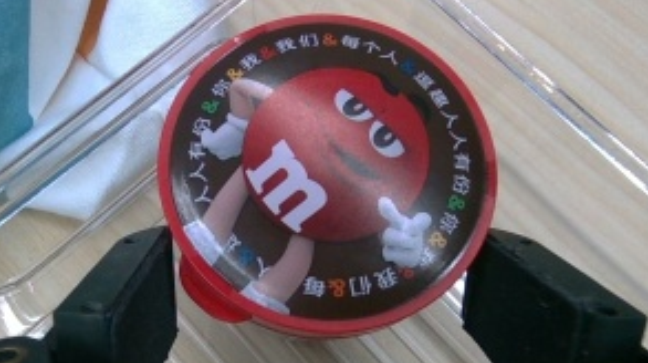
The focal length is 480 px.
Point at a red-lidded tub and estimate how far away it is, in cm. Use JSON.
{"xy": [326, 171], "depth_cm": 7.1}
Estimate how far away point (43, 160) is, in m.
0.152
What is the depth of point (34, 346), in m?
0.066
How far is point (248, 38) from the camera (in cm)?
7.8
